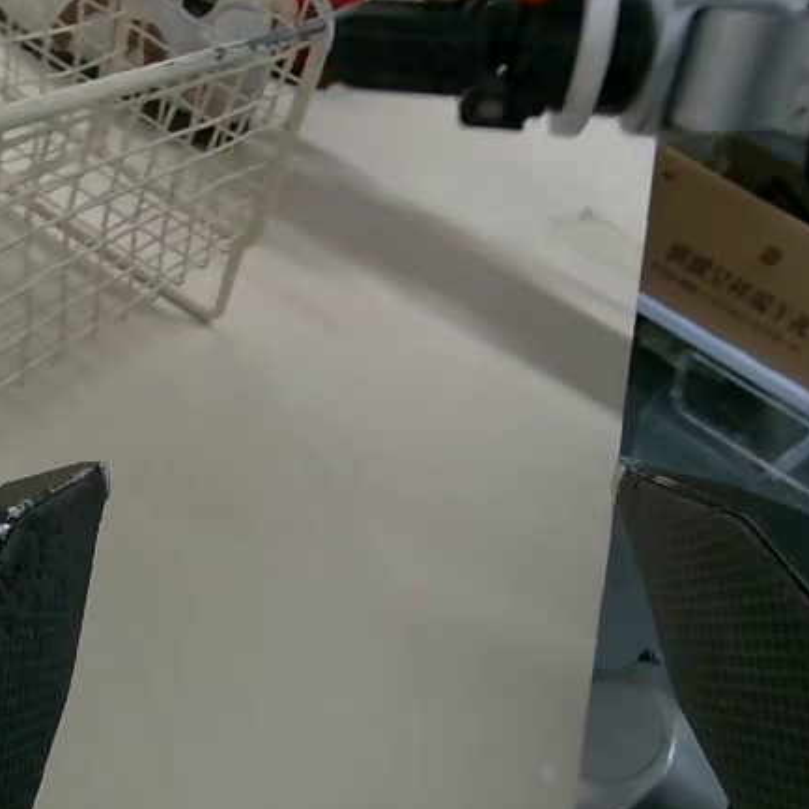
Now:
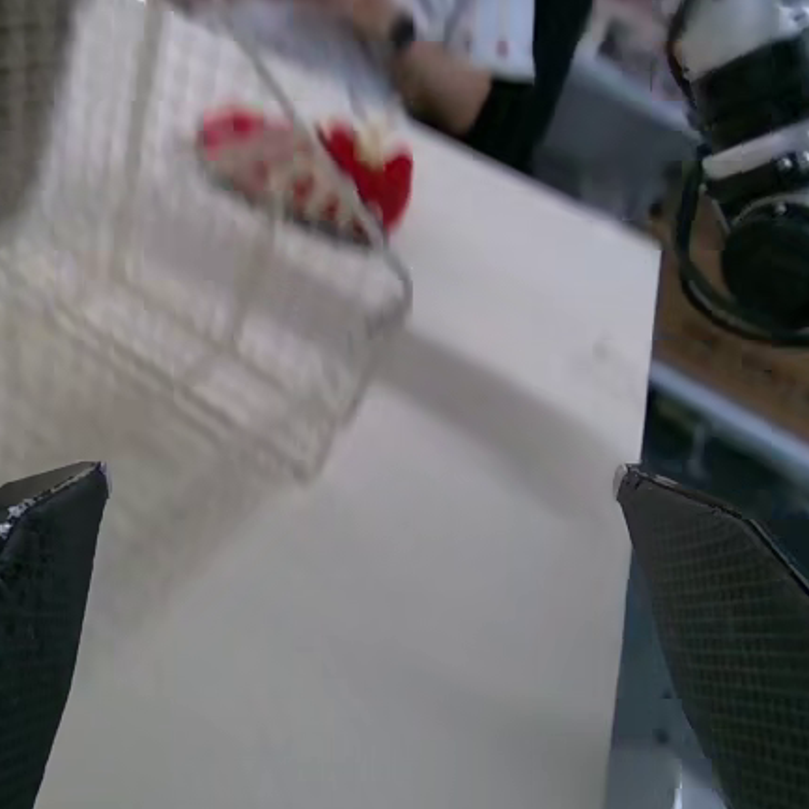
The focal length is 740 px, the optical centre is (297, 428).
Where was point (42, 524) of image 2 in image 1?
on the gripper
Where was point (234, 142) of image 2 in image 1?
out of view
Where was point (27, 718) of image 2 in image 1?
on the gripper
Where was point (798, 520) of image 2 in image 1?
on the gripper
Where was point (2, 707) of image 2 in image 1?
on the gripper
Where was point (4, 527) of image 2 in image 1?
on the gripper
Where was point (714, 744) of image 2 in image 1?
on the gripper
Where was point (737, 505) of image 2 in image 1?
on the gripper
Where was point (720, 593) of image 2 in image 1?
on the gripper
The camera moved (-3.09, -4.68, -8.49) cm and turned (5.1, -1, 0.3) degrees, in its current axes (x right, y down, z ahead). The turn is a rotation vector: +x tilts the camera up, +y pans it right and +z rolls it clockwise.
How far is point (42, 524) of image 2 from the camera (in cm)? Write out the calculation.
Same point in image 1: it moves with the camera, so can't triangulate
Depth by eye: about 7.8 cm
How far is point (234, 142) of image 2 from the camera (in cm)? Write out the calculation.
Same point in image 1: out of view, so can't triangulate
Depth by eye: about 51.4 cm
